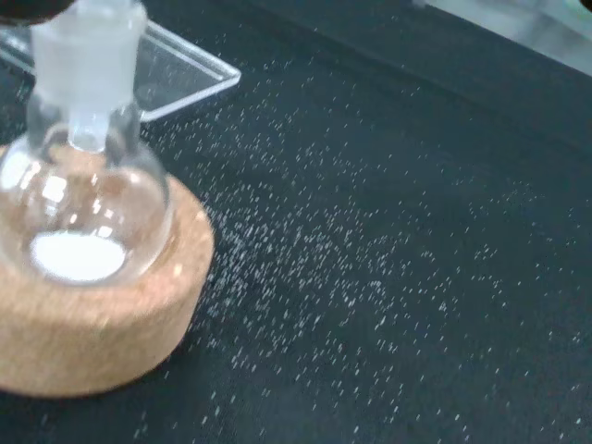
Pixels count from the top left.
The straight-line distance between the little white powder at (78, 256) and the flask at (85, 207) is 1.3 cm.
Side to side, the width of the little white powder is about 1.3 cm.
Seen from the camera, the flask lies at a depth of 15.1 cm.
